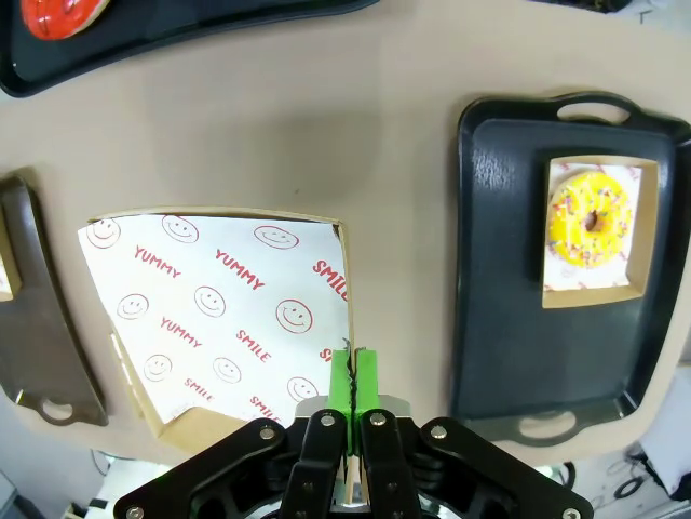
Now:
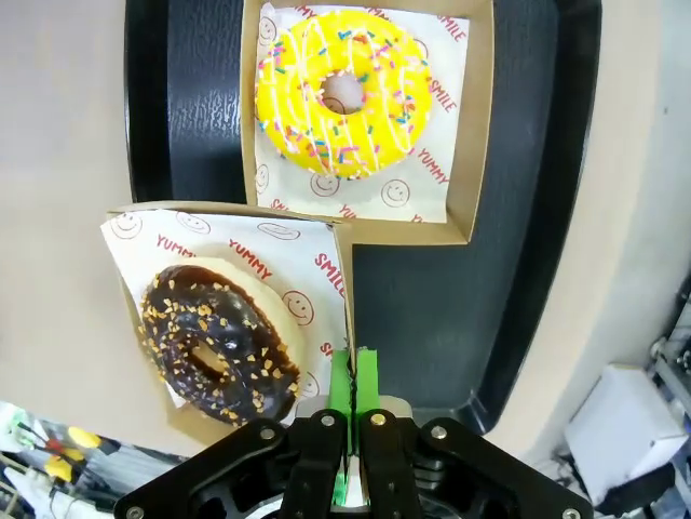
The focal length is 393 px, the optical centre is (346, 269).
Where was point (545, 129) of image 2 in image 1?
[668, 220]
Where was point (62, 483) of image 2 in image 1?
out of view
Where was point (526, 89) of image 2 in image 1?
[660, 200]
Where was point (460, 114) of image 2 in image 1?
[634, 222]
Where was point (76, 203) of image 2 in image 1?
[375, 294]
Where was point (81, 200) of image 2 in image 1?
[381, 291]
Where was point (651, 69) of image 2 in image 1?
out of view
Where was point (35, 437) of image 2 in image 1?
hidden
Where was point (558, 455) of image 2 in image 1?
[630, 456]
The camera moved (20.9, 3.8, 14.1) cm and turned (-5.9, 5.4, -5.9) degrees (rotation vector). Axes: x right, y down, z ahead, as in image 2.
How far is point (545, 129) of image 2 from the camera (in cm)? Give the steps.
Same point in image 1: (668, 220)
Lens distortion: too large to triangulate
Depth by eye: about 22.5 cm
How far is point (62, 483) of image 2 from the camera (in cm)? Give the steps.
Same point in image 1: out of view, so can't triangulate
Depth by eye: about 62.5 cm
